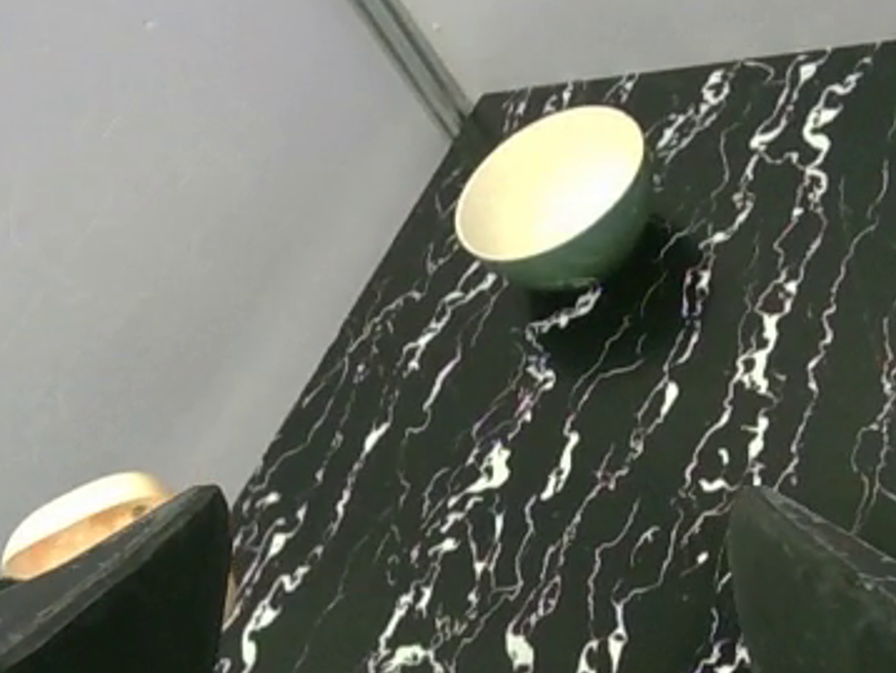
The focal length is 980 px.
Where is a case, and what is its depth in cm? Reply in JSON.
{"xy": [86, 519], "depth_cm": 26.0}
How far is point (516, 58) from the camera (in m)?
0.936
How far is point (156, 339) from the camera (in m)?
0.788
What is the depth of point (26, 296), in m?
0.707
